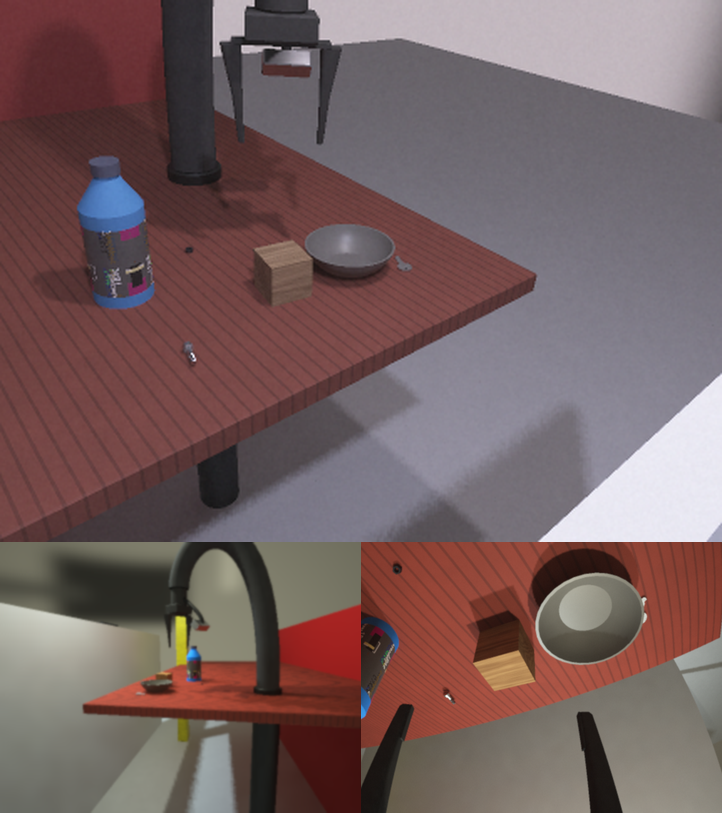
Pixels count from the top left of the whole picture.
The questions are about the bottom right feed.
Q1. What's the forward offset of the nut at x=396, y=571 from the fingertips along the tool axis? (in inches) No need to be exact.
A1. 6 inches

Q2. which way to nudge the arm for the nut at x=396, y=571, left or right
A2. left

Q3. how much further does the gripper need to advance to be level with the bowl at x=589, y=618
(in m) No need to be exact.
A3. 0.15 meters

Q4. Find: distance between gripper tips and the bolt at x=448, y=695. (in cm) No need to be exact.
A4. 27 centimeters

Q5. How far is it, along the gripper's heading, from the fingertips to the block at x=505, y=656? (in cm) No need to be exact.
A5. 11 centimeters

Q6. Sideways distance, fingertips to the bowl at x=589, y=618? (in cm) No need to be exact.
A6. 10 centimeters to the right

